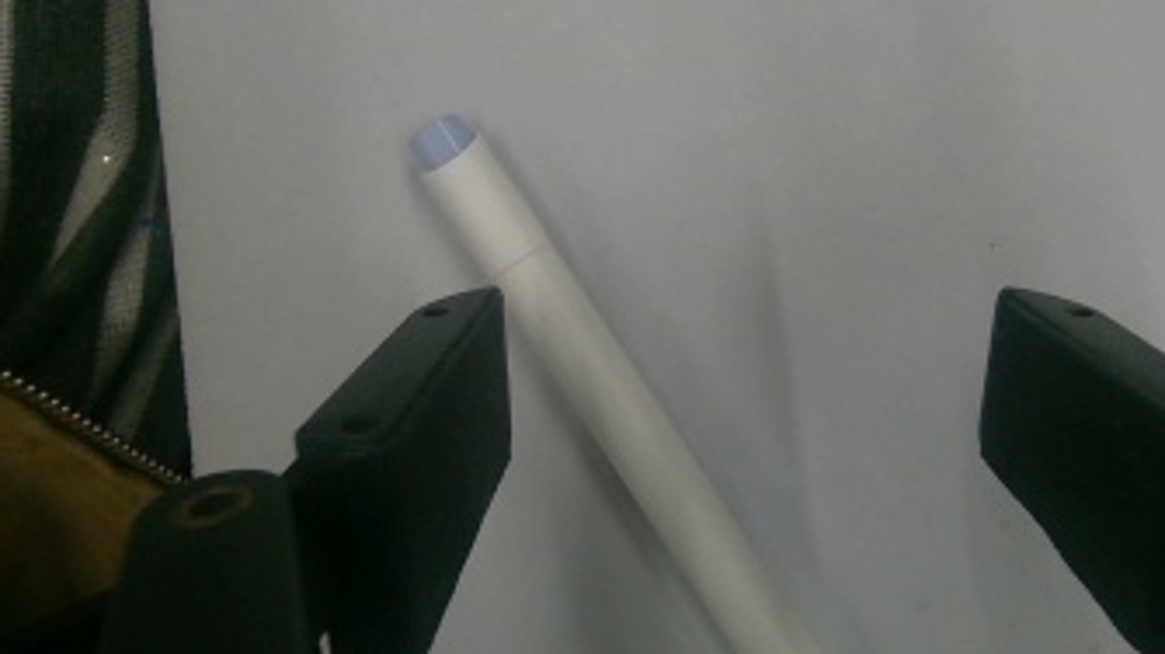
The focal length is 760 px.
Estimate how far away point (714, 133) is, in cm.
14.4
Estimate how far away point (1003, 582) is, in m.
0.145
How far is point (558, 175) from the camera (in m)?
0.140
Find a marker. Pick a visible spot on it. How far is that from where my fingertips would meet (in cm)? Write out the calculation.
Where the fingertips would meet: at (726, 332), depth: about 11.2 cm
Marker: at (551, 314), depth: about 13.7 cm
Forward = object depth - fingertip depth = 13.7 - 11.2 = 2.5 cm
Right of the fingertips: about -3.0 cm
Down from the fingertips: about -0.2 cm
Straight-line distance = sqrt(forward^2 + right^2 + down^2) = sqrt(2.5^2 + (-3.0)^2 + (-0.2)^2) = 3.9 cm
